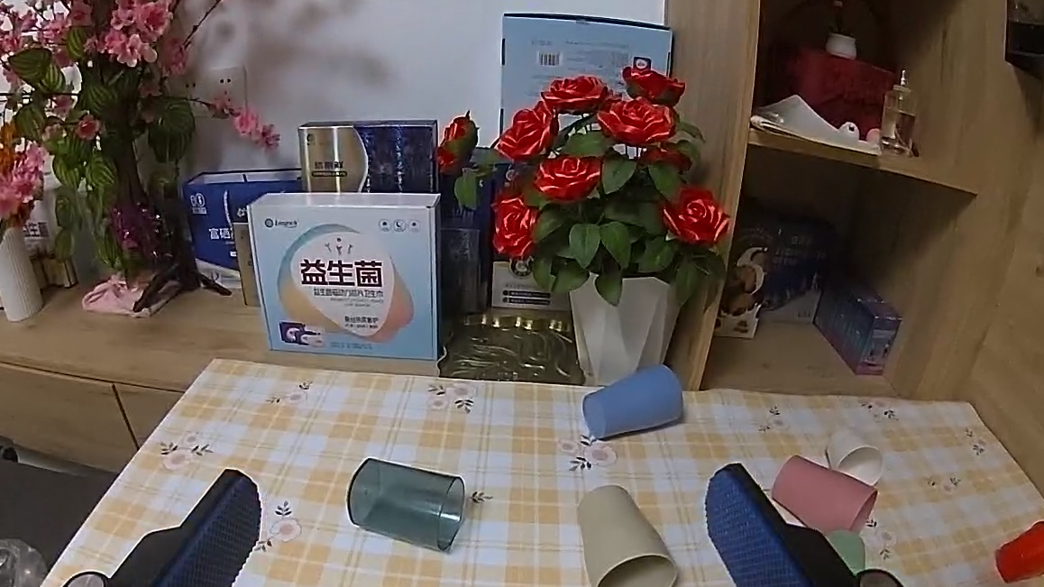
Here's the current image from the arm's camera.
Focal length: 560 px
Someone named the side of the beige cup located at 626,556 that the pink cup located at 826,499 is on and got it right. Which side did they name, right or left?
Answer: right
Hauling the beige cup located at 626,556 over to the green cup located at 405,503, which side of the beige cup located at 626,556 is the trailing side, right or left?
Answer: right
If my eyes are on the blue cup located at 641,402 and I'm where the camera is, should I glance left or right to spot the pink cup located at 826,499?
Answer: right
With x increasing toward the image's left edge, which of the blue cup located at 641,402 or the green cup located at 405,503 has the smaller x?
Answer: the blue cup
